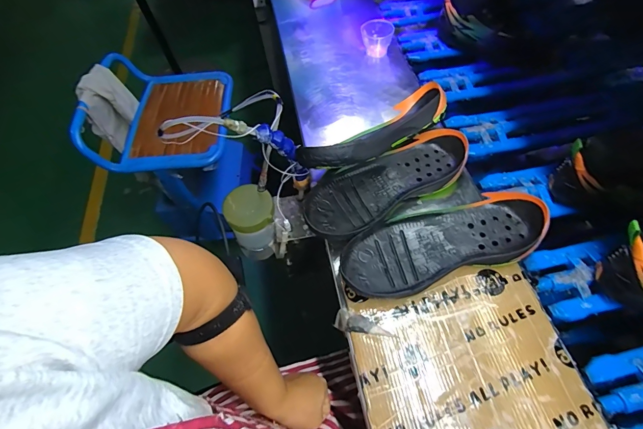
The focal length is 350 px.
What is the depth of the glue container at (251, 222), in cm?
55.8
